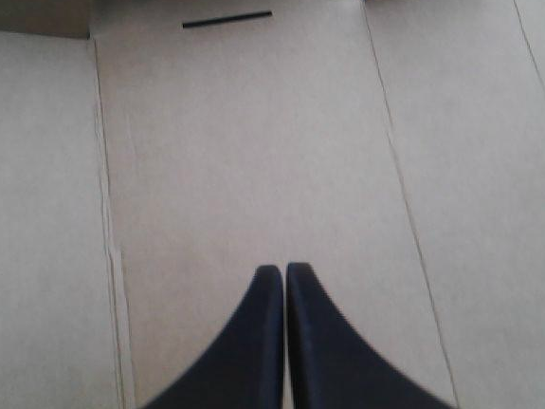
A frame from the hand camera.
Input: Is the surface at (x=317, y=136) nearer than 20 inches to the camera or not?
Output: Yep.
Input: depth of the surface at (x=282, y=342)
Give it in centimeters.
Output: 10.1 centimeters.
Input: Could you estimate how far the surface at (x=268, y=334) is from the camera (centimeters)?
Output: 8.5 centimeters.
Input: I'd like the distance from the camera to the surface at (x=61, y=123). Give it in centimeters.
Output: 28.9 centimeters.
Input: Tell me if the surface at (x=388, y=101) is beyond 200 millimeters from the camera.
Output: Yep.
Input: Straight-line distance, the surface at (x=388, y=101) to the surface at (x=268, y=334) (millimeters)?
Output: 240 millimeters.
